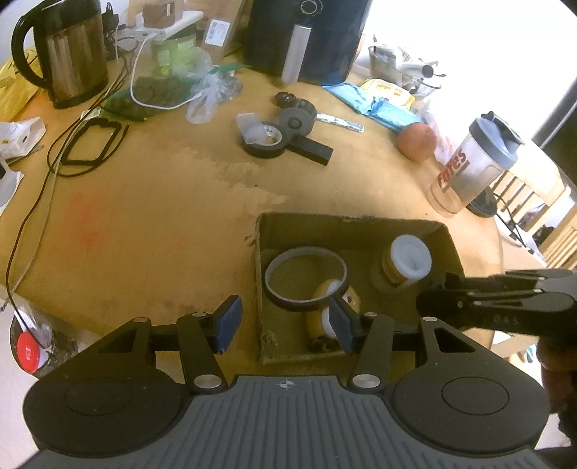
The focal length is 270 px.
The spot at pixel 171,310 sits 25.6 centimeters from the camera.
Seen from the camera, of the spot at pixel 315,22 and the spot at pixel 420,28 the further one is the spot at pixel 420,28.
The spot at pixel 203,227 appears at a camera distance of 31.1 centimeters.
In the depth comparison of the spot at pixel 82,245 and the spot at pixel 164,452, the closer one is the spot at pixel 164,452.
The depth of the spot at pixel 190,188 is 33.4 centimeters.
